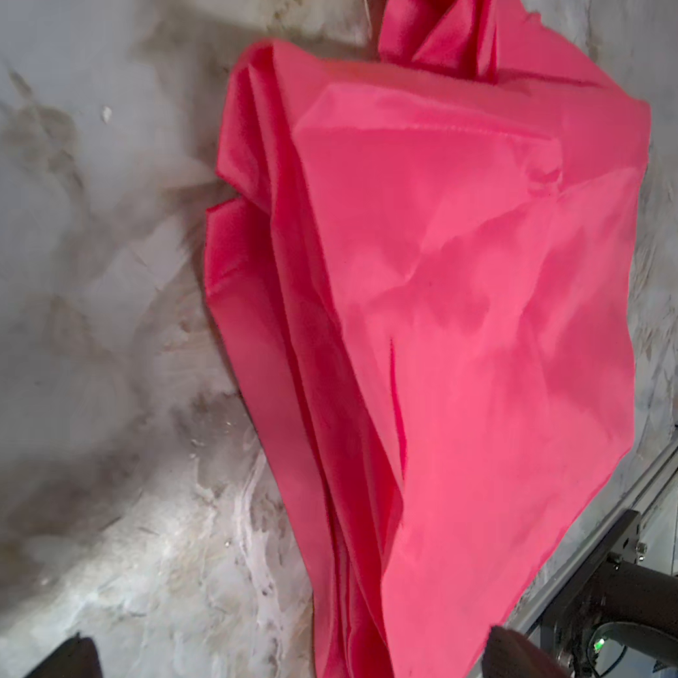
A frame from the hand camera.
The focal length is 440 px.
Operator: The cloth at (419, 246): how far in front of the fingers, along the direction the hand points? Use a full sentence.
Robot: The along-axis distance from the fingertips to the cloth at (419, 246) works out to 6.6 cm.
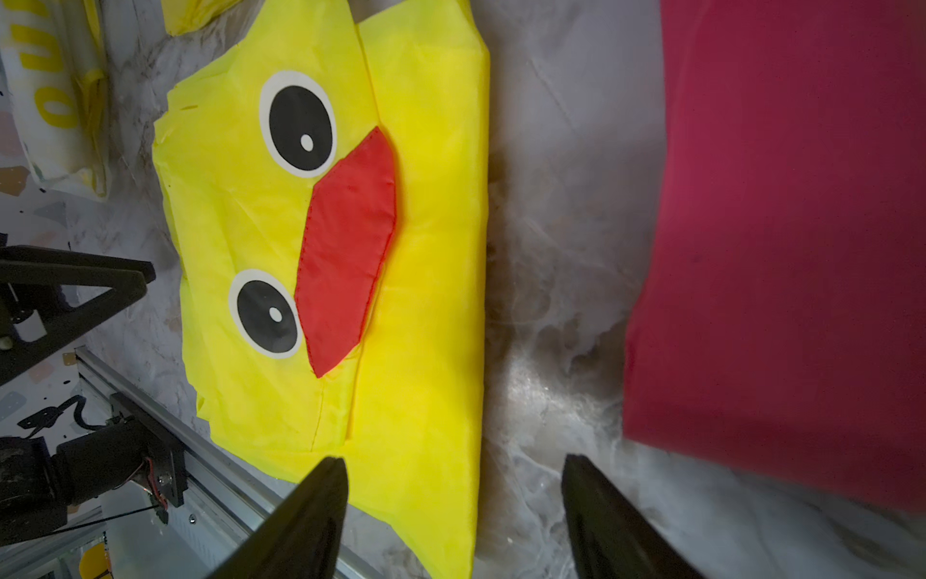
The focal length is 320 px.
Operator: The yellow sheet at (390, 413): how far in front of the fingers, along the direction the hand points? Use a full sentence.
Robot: The along-axis distance from the fingertips to the yellow sheet at (390, 413) works out to 5.2 cm.
